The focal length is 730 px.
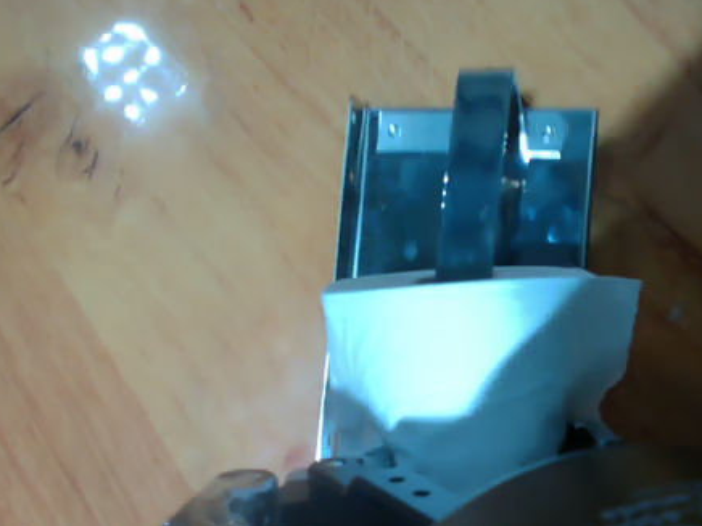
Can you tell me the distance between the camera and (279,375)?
32.3 cm

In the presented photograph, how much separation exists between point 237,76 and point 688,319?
0.223m

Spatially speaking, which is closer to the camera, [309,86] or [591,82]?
[591,82]

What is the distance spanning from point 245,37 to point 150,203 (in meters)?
0.090

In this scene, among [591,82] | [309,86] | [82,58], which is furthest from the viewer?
[82,58]

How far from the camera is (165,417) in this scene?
13.02 inches

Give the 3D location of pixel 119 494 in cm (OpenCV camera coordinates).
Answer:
(-10.5, 10.6, 33.1)

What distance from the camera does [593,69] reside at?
1.026ft

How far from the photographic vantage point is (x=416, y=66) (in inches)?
12.88

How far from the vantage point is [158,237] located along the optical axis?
34.1cm

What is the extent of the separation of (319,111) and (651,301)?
16.4 cm

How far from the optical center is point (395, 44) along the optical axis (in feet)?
1.083

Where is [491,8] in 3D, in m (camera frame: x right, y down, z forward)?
(0.062, -0.111, 0.324)

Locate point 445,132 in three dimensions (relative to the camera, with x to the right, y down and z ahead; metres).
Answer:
(0.040, -0.056, 0.314)

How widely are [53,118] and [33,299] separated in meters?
0.090

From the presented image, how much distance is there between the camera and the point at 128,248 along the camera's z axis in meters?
0.344

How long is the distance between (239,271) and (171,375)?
0.057 metres

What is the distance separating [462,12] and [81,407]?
251mm

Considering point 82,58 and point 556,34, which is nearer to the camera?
point 556,34

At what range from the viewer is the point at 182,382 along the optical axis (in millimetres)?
331

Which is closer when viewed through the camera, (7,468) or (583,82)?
(583,82)

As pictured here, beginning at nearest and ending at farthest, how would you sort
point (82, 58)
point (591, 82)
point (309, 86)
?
point (591, 82) < point (309, 86) < point (82, 58)

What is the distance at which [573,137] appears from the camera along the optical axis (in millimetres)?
305
